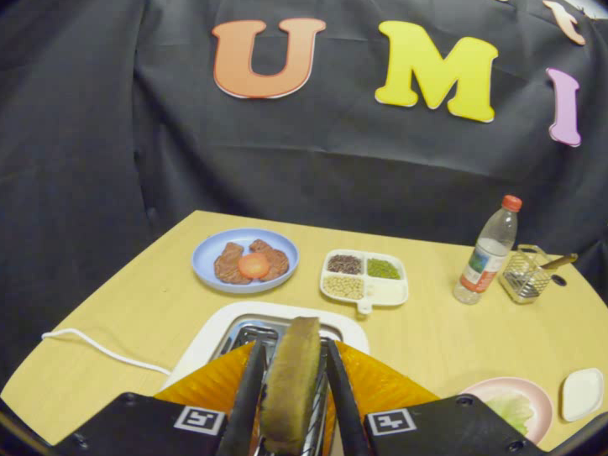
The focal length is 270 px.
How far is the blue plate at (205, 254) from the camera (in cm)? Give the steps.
Actual size ≈ 20.0 cm
Edges: (191, 261), (298, 261)
Size in the image = 298 − 191 = 107 px
Depth = focal length × actual size / size in the image = 270 × 20.0 / 107 = 50.5 cm
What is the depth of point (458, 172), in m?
0.662
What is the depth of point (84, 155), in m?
0.514
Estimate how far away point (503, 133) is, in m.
0.591
